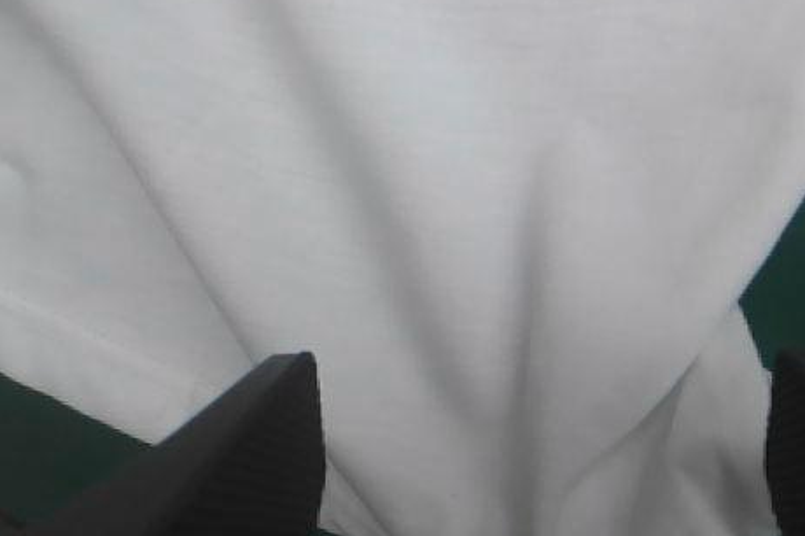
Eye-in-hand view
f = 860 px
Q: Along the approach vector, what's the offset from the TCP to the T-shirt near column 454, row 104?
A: 74 mm
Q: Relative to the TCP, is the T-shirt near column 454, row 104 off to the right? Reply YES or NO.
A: NO
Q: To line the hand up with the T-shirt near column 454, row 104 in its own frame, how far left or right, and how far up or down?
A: left by 17 mm, then up by 25 mm
